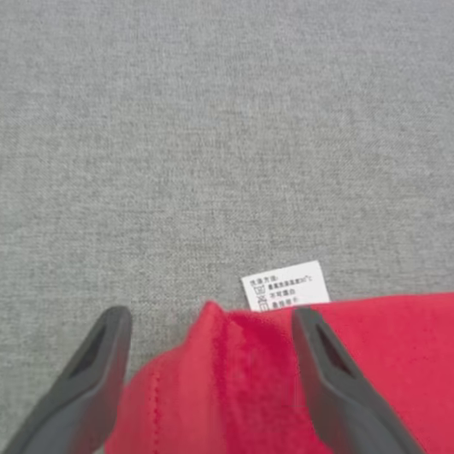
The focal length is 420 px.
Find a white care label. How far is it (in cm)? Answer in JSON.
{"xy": [285, 285], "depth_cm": 13.6}
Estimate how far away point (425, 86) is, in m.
0.18
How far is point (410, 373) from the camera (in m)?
0.13
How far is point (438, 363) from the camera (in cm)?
12.7
